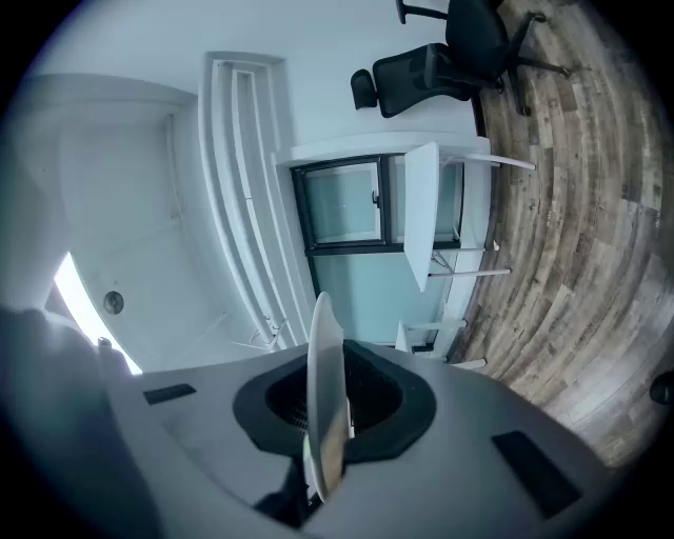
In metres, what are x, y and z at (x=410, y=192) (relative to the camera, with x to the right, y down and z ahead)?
(0.510, -0.528, 1.009)

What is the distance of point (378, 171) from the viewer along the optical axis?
1316mm

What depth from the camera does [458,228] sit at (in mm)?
1437

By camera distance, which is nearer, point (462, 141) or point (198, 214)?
point (462, 141)

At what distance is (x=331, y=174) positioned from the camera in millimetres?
1438

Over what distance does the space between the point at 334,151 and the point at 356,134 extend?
0.217m

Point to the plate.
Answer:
(324, 390)

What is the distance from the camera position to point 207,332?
173.2cm

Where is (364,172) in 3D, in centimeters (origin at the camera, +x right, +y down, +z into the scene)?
(25.7, -90.5, 138.0)

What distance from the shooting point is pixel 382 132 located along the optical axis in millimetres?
942

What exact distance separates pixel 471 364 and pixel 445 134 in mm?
1860

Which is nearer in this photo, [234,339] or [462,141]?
[462,141]

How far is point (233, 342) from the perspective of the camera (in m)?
2.129

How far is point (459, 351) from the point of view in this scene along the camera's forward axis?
4.756 ft

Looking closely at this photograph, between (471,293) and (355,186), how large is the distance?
5.243 ft

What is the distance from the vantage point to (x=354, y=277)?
75.72 inches

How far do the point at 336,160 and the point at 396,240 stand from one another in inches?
39.53

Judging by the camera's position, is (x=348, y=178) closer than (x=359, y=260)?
Yes
